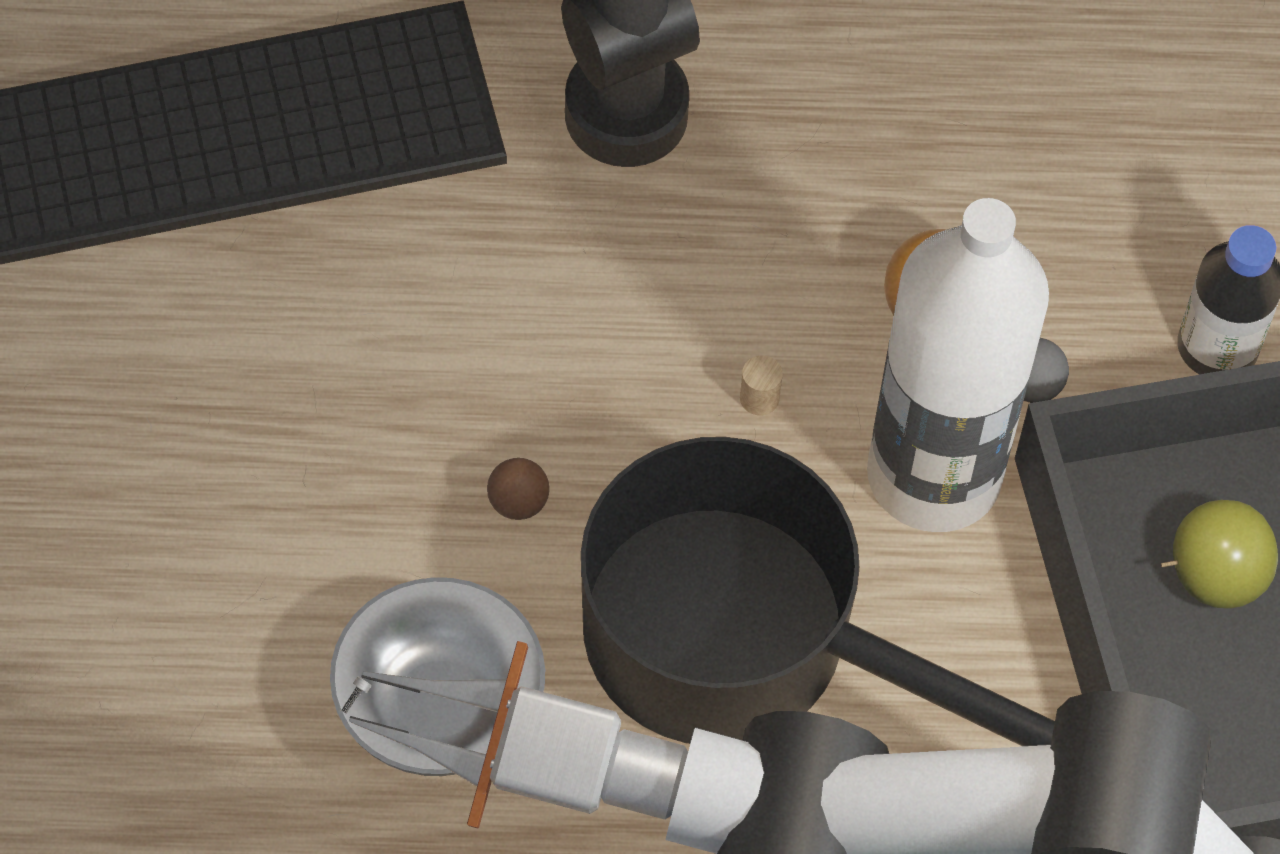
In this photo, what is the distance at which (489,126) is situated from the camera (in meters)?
2.414

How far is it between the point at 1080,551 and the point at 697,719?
25.9 centimetres

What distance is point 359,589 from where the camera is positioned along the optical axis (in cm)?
226.5

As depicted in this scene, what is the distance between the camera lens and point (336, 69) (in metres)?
2.429

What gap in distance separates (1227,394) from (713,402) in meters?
0.331

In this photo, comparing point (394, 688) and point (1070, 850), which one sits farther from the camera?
point (394, 688)

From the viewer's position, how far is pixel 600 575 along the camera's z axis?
7.445 feet

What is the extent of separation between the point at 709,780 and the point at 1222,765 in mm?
423

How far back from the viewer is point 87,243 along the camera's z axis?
237.1cm

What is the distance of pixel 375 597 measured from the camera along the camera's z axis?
2.217 meters

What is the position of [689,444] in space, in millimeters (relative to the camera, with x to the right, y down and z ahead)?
(31, 11, 2214)

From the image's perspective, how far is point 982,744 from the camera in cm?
222.6

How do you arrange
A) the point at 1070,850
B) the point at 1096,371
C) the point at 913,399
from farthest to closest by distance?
the point at 1096,371 → the point at 913,399 → the point at 1070,850

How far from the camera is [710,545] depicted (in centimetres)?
228.1

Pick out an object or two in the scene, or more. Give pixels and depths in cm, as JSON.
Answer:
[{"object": "cylinder", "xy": [761, 385], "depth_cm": 230.4}, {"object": "bottle", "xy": [956, 371], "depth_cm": 211.0}]

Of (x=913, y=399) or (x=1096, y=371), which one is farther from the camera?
(x=1096, y=371)

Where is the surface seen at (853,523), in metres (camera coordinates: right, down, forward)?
(0.137, 0.062, 2.296)

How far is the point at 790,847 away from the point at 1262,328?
0.574m
